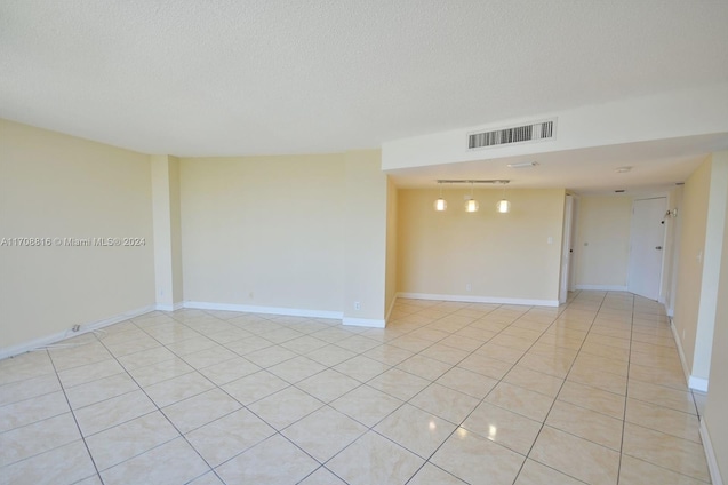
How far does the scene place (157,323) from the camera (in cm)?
453

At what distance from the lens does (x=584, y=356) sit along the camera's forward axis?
11.8 feet

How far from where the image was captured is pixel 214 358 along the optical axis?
3.41m

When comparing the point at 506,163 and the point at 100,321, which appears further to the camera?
the point at 100,321

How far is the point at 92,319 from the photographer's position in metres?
4.16

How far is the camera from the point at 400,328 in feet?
14.7

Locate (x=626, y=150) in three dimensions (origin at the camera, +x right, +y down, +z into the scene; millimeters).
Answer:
(2302, -805, 2710)

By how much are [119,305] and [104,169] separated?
1949 mm

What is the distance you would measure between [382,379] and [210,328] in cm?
269

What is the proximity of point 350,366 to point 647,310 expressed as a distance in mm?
5714

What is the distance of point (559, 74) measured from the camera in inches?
82.1

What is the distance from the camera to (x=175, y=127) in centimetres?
348

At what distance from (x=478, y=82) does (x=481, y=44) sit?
48cm

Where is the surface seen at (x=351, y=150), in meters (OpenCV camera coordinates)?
(-0.18, -1.28, 4.32)

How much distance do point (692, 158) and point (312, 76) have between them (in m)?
3.61

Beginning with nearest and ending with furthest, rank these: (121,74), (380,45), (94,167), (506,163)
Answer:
(380,45) < (121,74) < (506,163) < (94,167)

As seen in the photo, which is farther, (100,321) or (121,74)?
(100,321)

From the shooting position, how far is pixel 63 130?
12.0 feet

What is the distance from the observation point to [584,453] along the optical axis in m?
2.04

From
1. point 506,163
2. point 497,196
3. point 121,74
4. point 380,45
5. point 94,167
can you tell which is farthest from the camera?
point 497,196

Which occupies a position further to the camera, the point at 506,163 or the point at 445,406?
the point at 506,163

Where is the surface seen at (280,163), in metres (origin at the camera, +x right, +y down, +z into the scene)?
(-1.31, -1.24, 4.86)

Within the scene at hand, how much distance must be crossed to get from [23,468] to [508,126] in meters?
4.37
